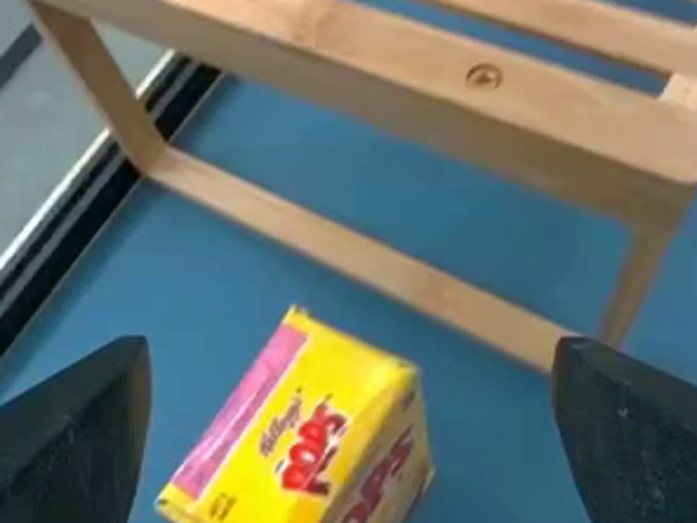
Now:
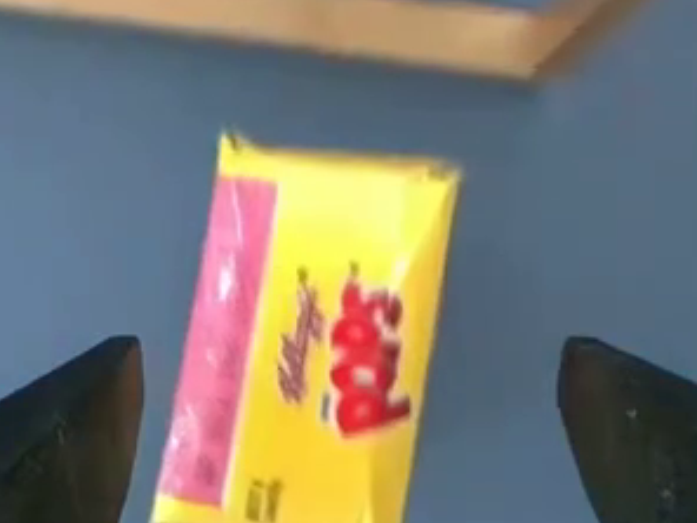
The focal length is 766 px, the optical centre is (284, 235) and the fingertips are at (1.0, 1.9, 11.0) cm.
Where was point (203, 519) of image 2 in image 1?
[186, 505]
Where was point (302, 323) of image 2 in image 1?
[287, 415]
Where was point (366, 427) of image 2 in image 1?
[296, 488]
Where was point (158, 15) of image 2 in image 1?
[326, 254]
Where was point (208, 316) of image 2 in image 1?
[240, 395]
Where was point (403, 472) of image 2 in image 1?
out of view
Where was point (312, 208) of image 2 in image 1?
[321, 355]
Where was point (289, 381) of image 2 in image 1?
[266, 443]
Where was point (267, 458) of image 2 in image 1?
[234, 482]
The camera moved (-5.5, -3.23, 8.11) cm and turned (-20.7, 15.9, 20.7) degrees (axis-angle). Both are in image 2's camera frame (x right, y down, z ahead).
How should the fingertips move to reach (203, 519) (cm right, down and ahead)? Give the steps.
Match in image 1: (186, 505)
Lens distortion: small
With the camera's turn undone = (186, 505) rotated by (20.7, -15.9, -20.7) degrees = (28, 284)
Disparity in y = 284 - 519 = -235 px
Pixels from centre = 284 - 235 = 49 px
Depth = (focal length · move down - pixels from centre · move ahead) / disparity = (766 · (-3.23) - 49 · 8.11) / (-235) = (-2474.18 - 397.39) / (-235) = -2871.57 / (-235) = 12.2 cm
Right of the camera = (x - centre x) · depth / focal length = (203 - 284) · 12.2 / 766 = -1.3 cm
Down from the camera = (y - centre y) · depth / focal length = (519 - 235) · 12.2 / 766 = 4.5 cm
From the fingertips = (right, down, depth) - fingertips = (-1.3, 4.5, 12.2) - (1.0, 1.9, 11.0) = (-2.3, 2.6, 1.2) cm
Between the fingers? no
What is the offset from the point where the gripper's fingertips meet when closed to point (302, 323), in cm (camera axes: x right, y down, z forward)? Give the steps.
Match in image 1: (287, 415)
Lens distortion: small
With the camera's turn undone = (287, 415) rotated by (20.7, -15.9, -20.7) degrees = (88, 166)
Disparity in x = 88 - 302 = -214 px
Pixels from centre = 88 - 284 = -196 px
Depth = (focal length · move right - pixels from centre · move ahead) / disparity = (766 · (-5.5) - (-196) · 8.11) / (-214) = (-4213 - (-1589.56)) / (-214) = -2623.44 / (-214) = 12.3 cm
Right of the camera = (x - centre x) · depth / focal length = (302 - 284) · 12.3 / 766 = 0.3 cm
Down from the camera = (y - centre y) · depth / focal length = (323 - 235) · 12.3 / 766 = 1.4 cm
From the fingertips = (right, down, depth) - fingertips = (0.3, 1.4, 12.3) - (1.0, 1.9, 11.0) = (-0.7, -0.5, 1.3) cm
Between the fingers? maybe
